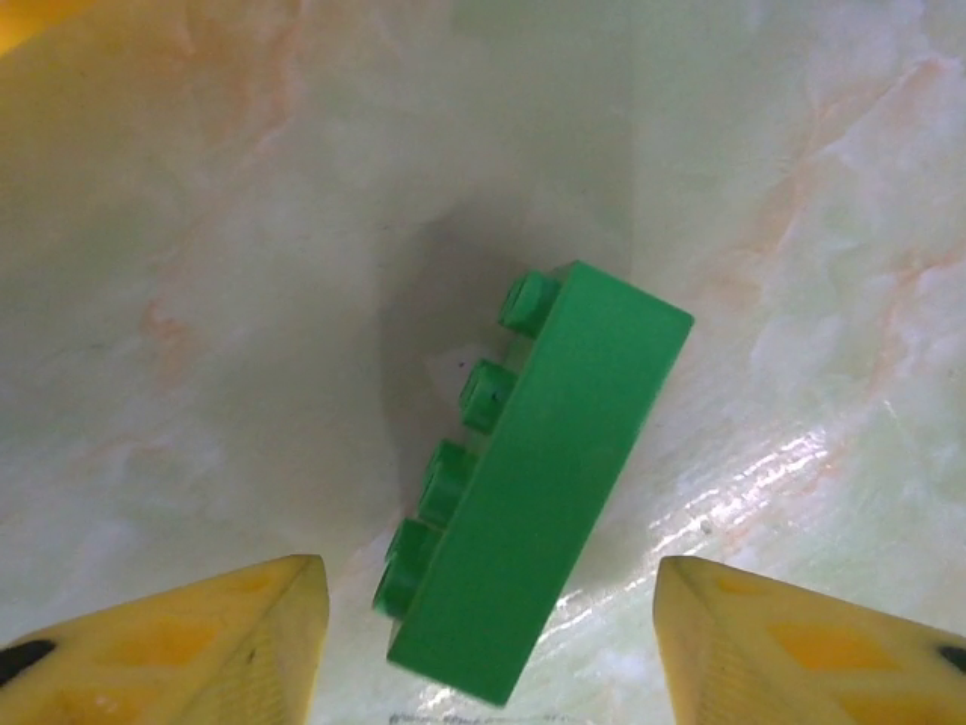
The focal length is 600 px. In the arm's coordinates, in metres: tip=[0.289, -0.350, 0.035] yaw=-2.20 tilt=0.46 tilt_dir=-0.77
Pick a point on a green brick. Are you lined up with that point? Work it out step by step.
Green brick: pixel (477, 567)
Where the gripper would land: (489, 547)
Gap right in the image ≈ -0.003 m
Gap up in the image ≈ 0.000 m
Image right, in the arm's axes = (cos(yaw), sin(yaw)) = (cos(-2.20), sin(-2.20)) = (-0.589, -0.808)
Image up, in the arm's axes = (-sin(yaw), cos(yaw)) = (0.808, -0.589)
Move = gap right × image right + gap up × image up = -0.003 × (-0.589, -0.808) + 0.000 × (0.808, -0.589) = (0.002, 0.002) m
Target = tip + move = (0.289, -0.350) + (0.002, 0.002) = (0.291, -0.348) m
Length of the move = √(0.002² + 0.002²) = 0.003 m
Lined up (within 0.02 m)? 0.003 < 0.02, so yes
